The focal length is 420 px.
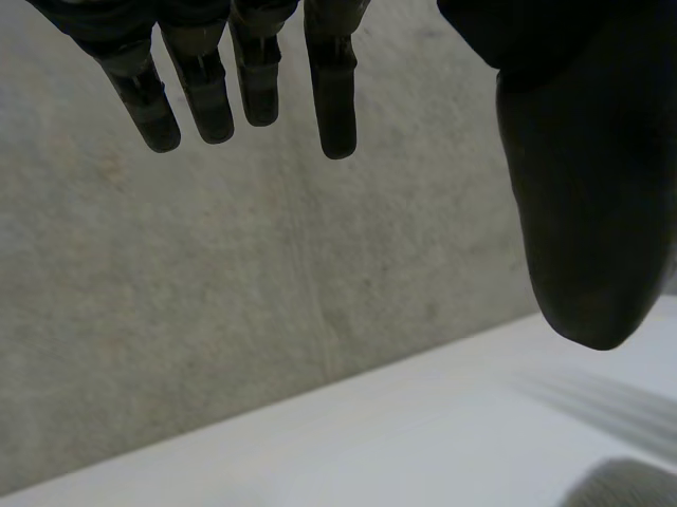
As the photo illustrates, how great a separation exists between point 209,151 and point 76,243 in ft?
0.741

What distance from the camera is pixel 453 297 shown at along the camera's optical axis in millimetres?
776

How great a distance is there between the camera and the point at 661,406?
18.20 inches

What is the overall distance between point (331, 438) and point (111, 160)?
1.589 ft

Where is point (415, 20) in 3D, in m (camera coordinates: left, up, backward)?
(-0.134, 0.421, -0.733)

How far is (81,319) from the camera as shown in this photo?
575 mm

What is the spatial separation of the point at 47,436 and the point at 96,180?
361 mm

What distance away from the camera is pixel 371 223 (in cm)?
71.7

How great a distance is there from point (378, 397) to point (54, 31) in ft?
2.217

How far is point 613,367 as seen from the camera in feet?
1.862

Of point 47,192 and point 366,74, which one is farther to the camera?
point 366,74

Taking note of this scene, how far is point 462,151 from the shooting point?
77.5 centimetres

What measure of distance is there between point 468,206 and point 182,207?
50.4cm

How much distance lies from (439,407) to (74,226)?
0.553 meters

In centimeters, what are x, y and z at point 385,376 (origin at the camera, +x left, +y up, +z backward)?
(-7.6, -19.7, -68.1)

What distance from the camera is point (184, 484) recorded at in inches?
19.16

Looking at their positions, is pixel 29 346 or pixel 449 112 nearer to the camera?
pixel 29 346

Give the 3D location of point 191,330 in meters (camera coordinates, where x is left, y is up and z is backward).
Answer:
(0.222, -0.110, -0.624)

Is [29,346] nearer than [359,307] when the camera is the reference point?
Yes

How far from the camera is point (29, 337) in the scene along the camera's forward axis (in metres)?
0.555

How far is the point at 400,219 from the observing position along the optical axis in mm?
735
